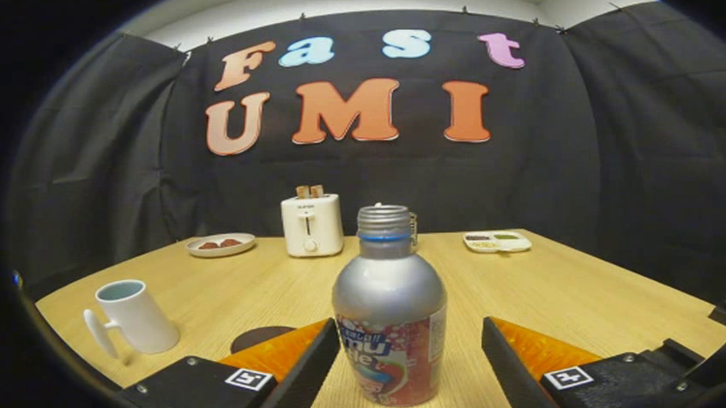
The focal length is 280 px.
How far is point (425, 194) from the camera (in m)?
0.917
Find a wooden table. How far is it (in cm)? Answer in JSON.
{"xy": [584, 292], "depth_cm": 34.6}
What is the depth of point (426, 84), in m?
0.849
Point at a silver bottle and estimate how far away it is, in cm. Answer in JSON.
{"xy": [388, 309], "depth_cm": 14.4}
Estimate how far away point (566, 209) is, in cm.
88.7
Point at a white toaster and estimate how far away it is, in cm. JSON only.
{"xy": [311, 224], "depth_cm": 67.5}
